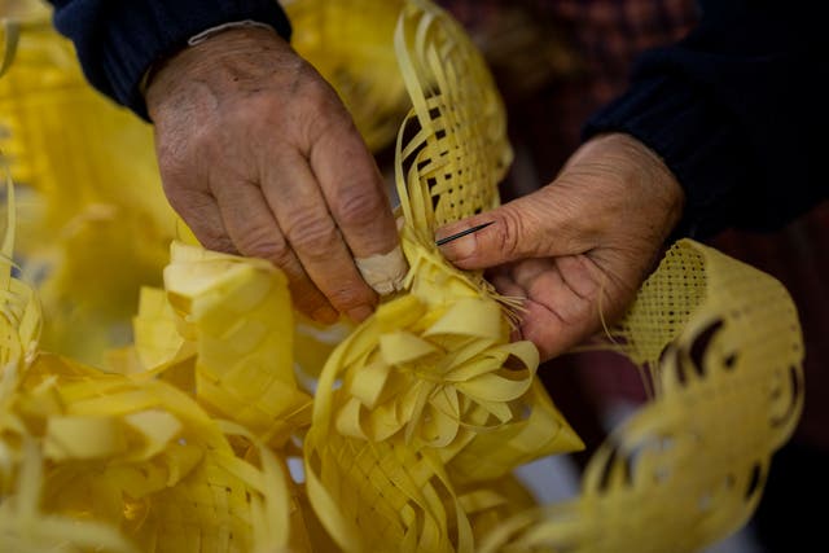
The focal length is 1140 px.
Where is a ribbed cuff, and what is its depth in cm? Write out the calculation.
Location: (684, 146)
Edge pixels: (634, 84), (736, 209)
Apparent size = sqrt((736 - 634)^2 + (209 - 84)^2) = 161 px
Actual size: about 8.9 cm
Distance = focal length * actual size / apparent size = 1140 * 8.9 / 161 = 63.0 cm
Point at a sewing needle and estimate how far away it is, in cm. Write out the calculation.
Location: (463, 233)
Edge pixels: (435, 242), (494, 222)
Apparent size = sqrt((494 - 435)^2 + (242 - 222)^2) = 62 px
Actual size: about 3.1 cm
Distance = focal length * actual size / apparent size = 1140 * 3.1 / 62 = 57.0 cm
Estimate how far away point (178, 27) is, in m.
0.599
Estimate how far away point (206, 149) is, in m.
0.556
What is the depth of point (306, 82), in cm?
56.1
